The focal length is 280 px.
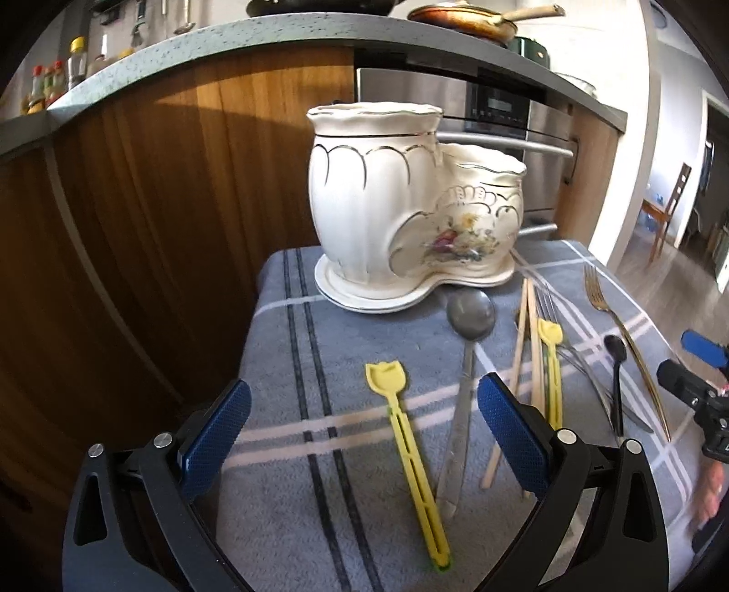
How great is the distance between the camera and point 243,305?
0.470 m

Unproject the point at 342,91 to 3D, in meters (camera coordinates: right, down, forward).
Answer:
(-0.031, -0.294, 0.314)

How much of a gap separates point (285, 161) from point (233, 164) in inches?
2.92

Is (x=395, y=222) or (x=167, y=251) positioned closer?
(x=395, y=222)

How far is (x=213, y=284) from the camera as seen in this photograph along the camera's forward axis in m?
0.420

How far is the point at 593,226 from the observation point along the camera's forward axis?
82.9 centimetres

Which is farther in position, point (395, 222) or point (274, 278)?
point (274, 278)

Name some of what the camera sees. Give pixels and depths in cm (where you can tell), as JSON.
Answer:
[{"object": "white ceramic two-pot utensil holder", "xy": [401, 205], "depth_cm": 15.3}, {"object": "yellow plastic stick", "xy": [410, 451], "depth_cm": 13.8}, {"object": "gold fork", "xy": [624, 333]}, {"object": "steel spoon", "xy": [465, 364], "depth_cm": 18.3}, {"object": "black plastic spoon", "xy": [615, 378]}]

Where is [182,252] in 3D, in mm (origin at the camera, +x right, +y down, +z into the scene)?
(-282, -74, 365)

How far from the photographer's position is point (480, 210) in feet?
0.586

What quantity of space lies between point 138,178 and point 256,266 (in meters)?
0.244

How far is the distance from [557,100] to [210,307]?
966 mm

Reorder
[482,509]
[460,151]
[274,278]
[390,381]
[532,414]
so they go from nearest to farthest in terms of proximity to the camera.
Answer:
[532,414], [482,509], [390,381], [460,151], [274,278]

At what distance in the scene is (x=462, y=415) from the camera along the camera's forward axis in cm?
15.6

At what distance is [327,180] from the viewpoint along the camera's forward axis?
15.3 cm

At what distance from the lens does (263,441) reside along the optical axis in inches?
5.72

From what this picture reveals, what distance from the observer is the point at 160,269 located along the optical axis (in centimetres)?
36.1

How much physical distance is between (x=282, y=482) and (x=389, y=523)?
6.2 centimetres
